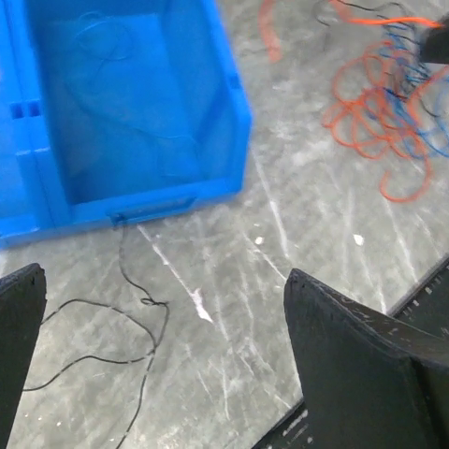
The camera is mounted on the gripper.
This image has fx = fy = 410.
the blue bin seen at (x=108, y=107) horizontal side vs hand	left
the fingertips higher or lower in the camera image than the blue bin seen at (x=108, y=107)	lower
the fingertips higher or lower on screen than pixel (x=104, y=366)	higher
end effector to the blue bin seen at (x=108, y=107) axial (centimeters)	25.6
